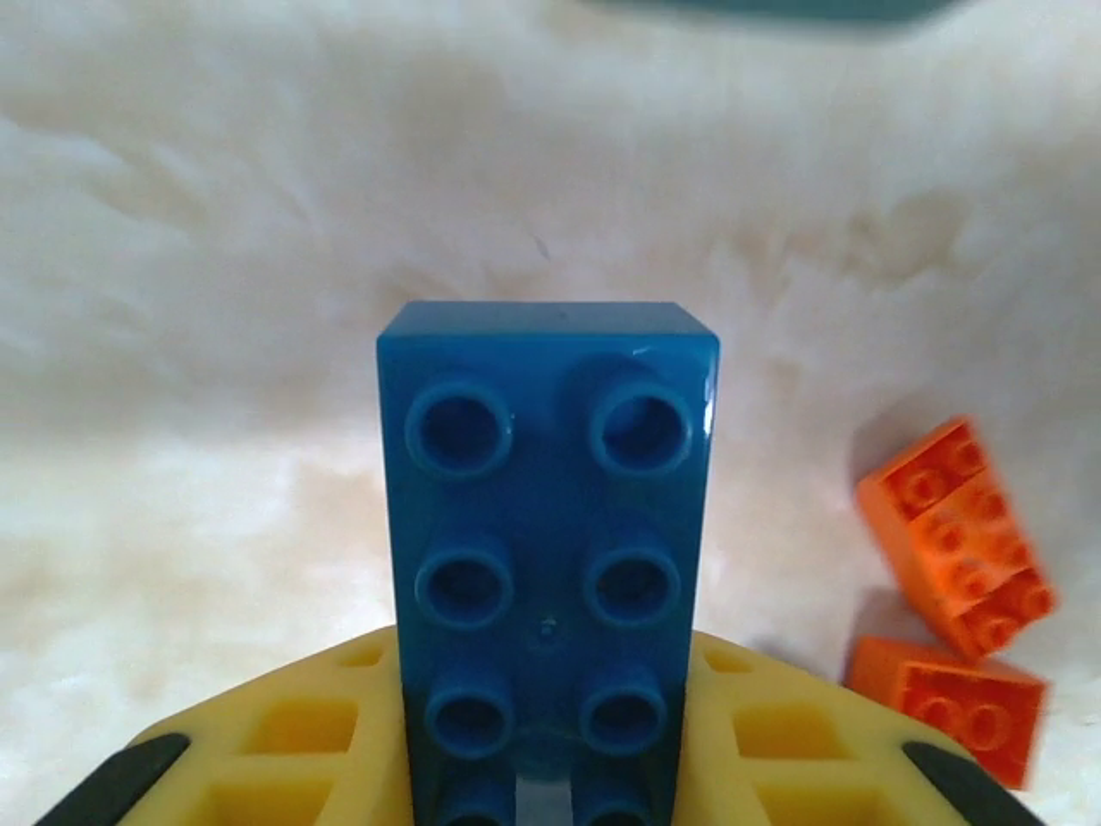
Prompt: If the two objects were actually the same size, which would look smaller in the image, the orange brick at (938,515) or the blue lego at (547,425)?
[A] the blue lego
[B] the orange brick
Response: [B] the orange brick

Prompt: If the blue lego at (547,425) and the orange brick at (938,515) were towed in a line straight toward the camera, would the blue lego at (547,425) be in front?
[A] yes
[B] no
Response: [A] yes

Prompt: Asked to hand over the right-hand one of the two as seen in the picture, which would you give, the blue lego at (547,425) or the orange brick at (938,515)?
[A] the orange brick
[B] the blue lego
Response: [A] the orange brick

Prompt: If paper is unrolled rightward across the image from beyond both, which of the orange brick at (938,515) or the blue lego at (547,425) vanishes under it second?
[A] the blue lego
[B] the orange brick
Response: [B] the orange brick

